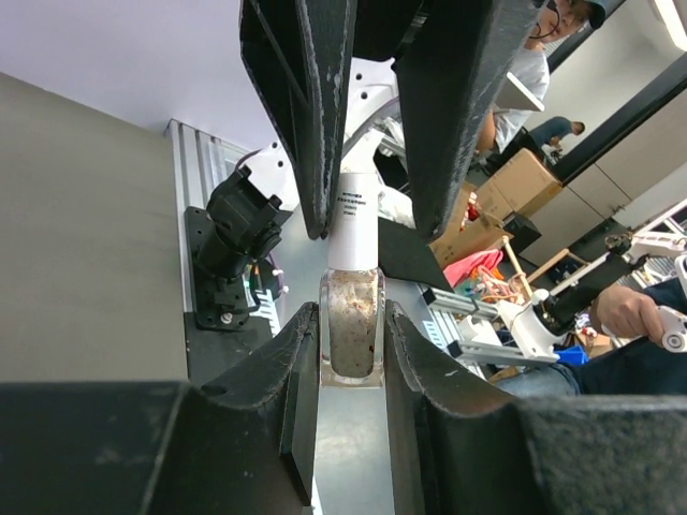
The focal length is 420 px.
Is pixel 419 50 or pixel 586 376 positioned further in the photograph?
pixel 586 376

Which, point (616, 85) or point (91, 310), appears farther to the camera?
point (616, 85)

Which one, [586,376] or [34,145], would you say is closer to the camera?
[34,145]

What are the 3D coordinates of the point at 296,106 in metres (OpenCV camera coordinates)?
(-0.017, -0.049, 0.137)

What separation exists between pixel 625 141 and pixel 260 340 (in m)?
4.34

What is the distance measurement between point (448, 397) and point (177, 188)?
2.025ft

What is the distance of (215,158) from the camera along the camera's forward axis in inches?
28.41

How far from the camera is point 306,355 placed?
101 millimetres

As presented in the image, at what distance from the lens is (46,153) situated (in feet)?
1.64

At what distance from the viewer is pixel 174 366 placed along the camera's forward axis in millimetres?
431

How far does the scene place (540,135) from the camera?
13.605ft

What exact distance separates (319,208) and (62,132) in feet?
1.87

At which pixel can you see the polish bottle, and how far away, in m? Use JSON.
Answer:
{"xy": [351, 341], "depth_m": 0.125}

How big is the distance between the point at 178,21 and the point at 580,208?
433.2cm

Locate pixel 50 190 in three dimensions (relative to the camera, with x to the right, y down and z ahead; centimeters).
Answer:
(-33.9, -7.7, 47.1)

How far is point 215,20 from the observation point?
23.82 inches

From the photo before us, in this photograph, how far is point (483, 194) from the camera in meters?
4.40

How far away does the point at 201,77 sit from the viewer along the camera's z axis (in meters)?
0.66
